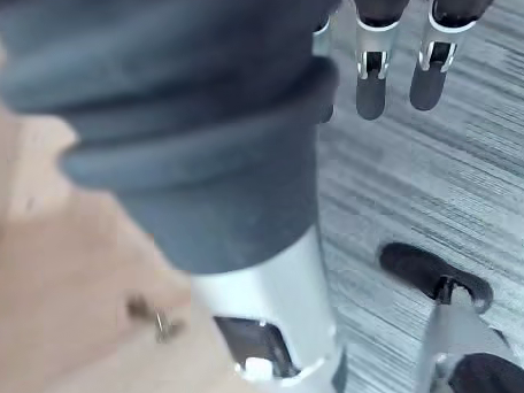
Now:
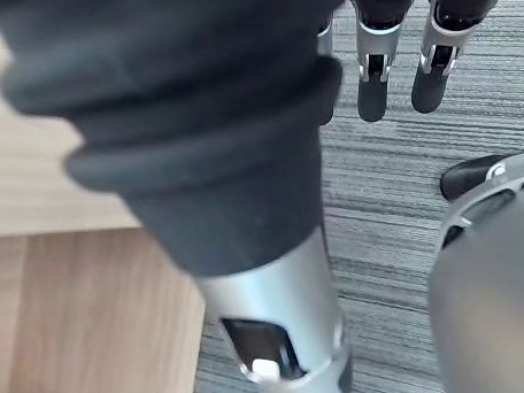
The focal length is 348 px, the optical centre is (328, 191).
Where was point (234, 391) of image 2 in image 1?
hidden
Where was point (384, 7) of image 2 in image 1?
on the gripper
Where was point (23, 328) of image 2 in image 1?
hidden
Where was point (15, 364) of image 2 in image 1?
hidden
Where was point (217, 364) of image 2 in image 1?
hidden
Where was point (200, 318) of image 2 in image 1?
hidden
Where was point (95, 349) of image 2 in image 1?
hidden
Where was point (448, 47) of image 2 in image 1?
on the gripper
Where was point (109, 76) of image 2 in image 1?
on the gripper
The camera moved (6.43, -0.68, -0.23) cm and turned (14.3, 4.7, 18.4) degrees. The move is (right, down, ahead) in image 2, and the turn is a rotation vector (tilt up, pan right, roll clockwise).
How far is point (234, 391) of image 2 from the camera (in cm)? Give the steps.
In image 1: hidden, so can't triangulate
Depth by eye ≈ 62.9 cm
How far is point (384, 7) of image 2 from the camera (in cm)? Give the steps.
In image 1: it moves with the camera, so can't triangulate
Depth by eye ≈ 12.2 cm
